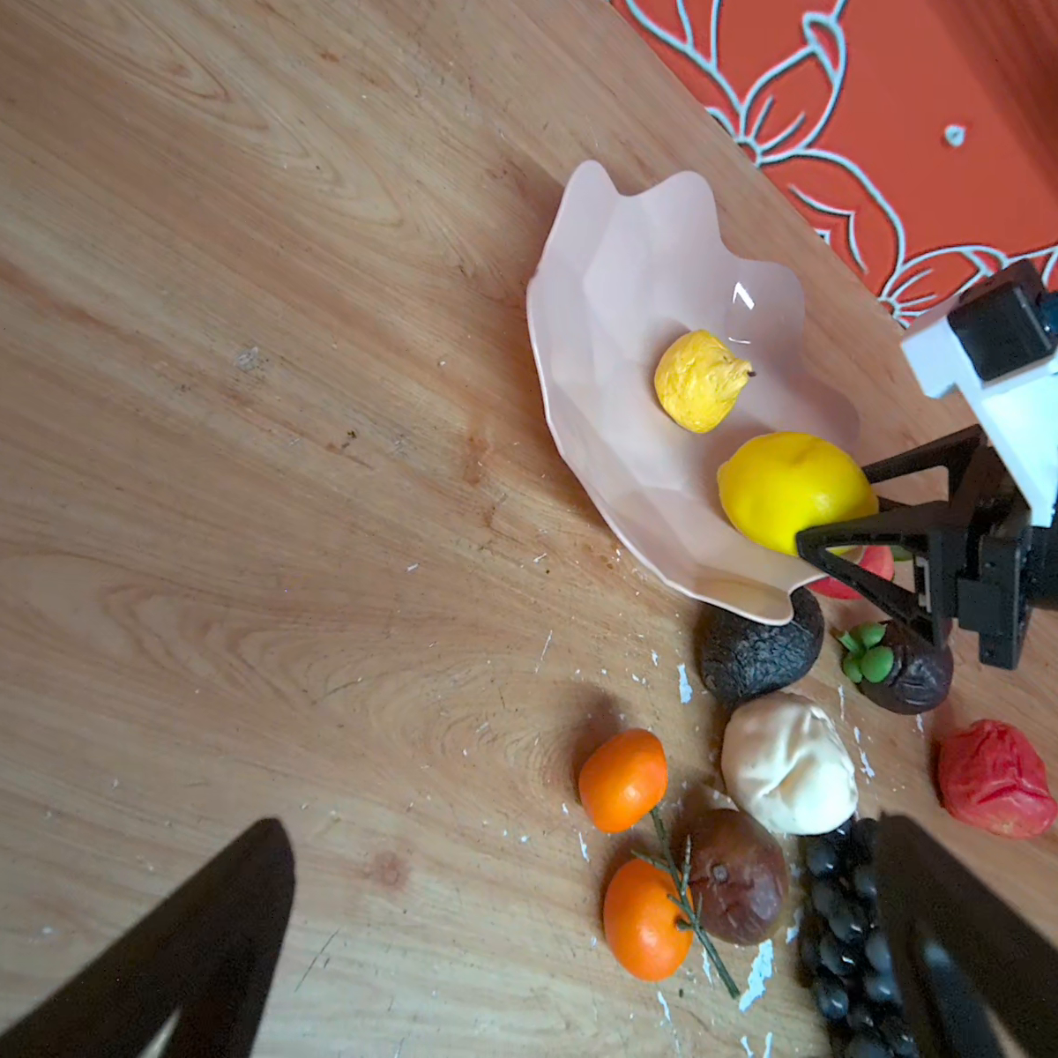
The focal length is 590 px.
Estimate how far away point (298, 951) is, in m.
0.199
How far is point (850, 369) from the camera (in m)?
0.541
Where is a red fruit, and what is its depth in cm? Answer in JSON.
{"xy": [992, 777], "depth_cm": 41.5}
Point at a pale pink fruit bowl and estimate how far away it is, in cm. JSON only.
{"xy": [639, 277], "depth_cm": 36.7}
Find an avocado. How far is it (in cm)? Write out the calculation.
Position in the image: (756, 659)
Edge pixels: (699, 662), (822, 636)
Size in the image = √((822 − 699)² + (662 − 636)²) = 126 px
Real size ≈ 6.8 cm
Depth = focal length × real size ÷ size in the image = 590 × 6.8 ÷ 126 = 31.8 cm
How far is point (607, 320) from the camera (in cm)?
35.4
